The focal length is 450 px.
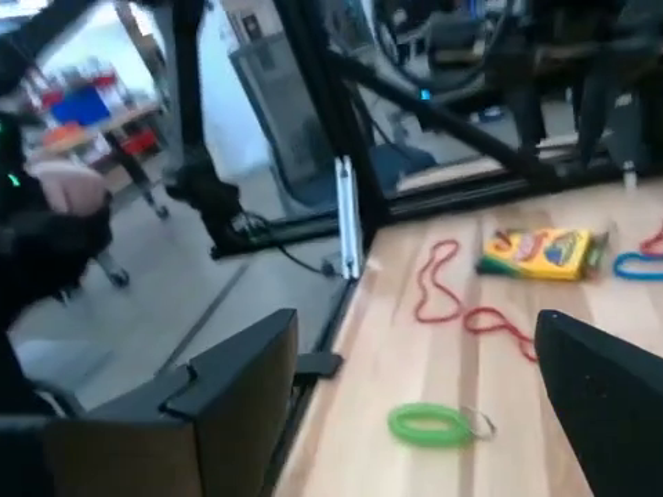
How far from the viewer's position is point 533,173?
0.51m

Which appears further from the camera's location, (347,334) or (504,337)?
(347,334)

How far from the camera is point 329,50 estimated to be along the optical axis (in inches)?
19.87

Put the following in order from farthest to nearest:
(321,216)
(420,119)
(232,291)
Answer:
1. (232,291)
2. (321,216)
3. (420,119)

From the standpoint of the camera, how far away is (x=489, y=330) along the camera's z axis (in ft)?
1.21

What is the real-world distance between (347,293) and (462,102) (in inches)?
20.07

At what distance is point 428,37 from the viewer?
292 millimetres

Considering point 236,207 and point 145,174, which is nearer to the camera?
point 236,207

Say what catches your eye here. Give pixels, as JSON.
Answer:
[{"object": "green ring", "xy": [431, 423]}]

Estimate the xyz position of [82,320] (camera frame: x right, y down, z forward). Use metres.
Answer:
(-1.601, 0.470, 3.053)

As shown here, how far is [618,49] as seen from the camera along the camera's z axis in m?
0.26

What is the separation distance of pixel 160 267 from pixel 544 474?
3.38m

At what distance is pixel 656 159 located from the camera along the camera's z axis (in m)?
0.45

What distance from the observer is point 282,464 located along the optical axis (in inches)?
13.42

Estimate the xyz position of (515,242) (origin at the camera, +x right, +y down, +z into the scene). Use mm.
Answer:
(189, -6, 443)

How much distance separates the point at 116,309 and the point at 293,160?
174.0cm

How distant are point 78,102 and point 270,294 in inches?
98.56

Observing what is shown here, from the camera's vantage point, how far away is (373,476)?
30.0cm
